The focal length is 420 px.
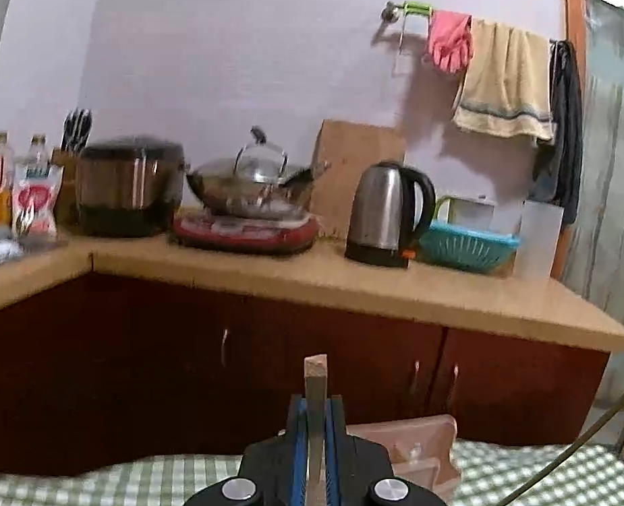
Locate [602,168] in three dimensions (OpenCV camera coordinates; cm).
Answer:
(113.5, -37.5, 132.9)

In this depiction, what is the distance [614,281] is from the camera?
1.378m

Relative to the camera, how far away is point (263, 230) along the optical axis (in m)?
0.868

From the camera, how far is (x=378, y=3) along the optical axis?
1130 mm

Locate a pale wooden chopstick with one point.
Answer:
(316, 380)

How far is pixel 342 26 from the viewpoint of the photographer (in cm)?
116.1

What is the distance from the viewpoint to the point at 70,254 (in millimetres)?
730

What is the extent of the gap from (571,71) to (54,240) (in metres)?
1.467

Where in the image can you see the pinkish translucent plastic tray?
(435, 444)

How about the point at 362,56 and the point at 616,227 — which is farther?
the point at 616,227

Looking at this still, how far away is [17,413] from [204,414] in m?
0.391

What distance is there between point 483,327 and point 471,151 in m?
0.682

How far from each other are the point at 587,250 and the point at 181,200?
1473 mm

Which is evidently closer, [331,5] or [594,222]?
[331,5]

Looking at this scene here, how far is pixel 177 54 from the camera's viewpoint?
4.113 feet

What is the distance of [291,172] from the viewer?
85.1cm

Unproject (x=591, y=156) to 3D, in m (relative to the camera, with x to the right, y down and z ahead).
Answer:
(1.082, -0.414, 1.331)

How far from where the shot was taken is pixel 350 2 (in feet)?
3.748

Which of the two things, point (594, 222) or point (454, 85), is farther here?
point (594, 222)
